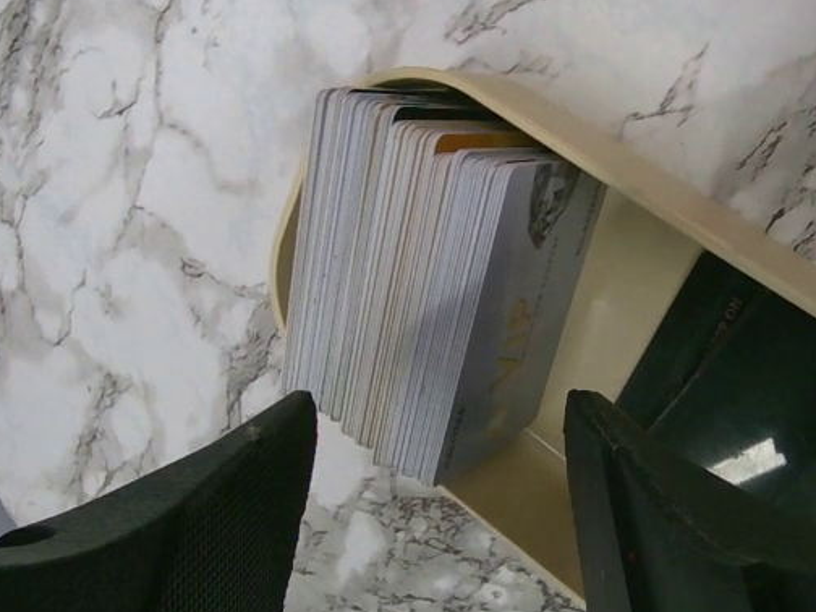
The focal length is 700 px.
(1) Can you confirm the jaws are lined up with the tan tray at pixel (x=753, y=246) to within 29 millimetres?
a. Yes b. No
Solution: b. No
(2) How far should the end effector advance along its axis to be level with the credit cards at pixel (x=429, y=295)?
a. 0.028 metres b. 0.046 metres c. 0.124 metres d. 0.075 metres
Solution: a. 0.028 metres
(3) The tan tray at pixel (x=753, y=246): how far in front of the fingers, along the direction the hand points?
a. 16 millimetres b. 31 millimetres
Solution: b. 31 millimetres
